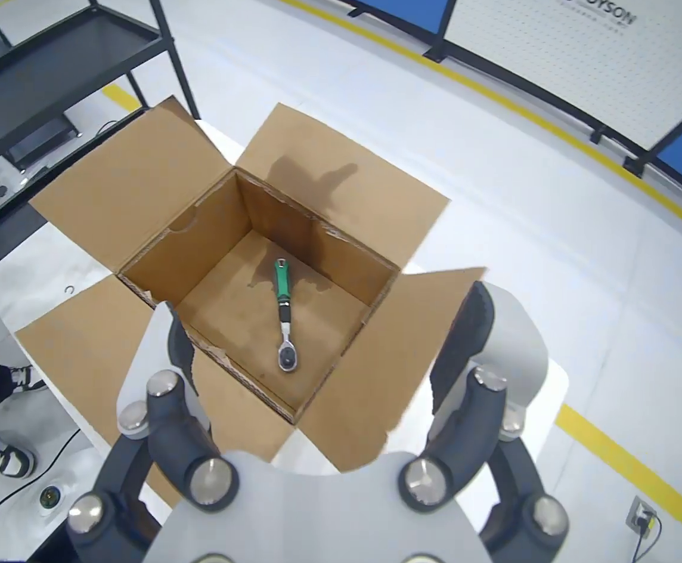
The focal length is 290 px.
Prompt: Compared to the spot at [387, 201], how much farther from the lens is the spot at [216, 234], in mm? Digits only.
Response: 83

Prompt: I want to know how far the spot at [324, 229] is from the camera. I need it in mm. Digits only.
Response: 420

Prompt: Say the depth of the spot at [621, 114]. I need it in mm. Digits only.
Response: 1558

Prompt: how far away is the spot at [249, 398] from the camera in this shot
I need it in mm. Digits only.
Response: 305

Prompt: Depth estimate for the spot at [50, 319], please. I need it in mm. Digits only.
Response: 295

